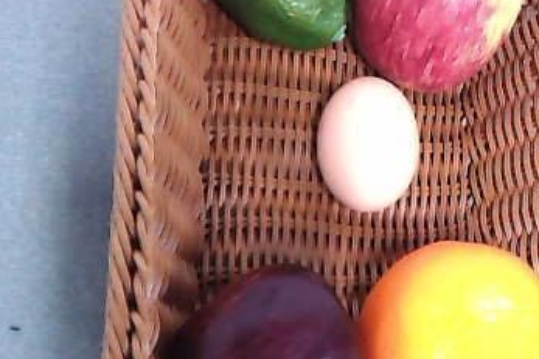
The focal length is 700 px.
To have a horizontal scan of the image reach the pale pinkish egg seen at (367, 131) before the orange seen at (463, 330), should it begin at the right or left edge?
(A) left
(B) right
(A) left
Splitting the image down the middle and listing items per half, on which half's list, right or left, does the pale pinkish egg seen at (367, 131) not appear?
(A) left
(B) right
(A) left
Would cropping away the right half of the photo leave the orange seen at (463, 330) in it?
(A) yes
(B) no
(B) no
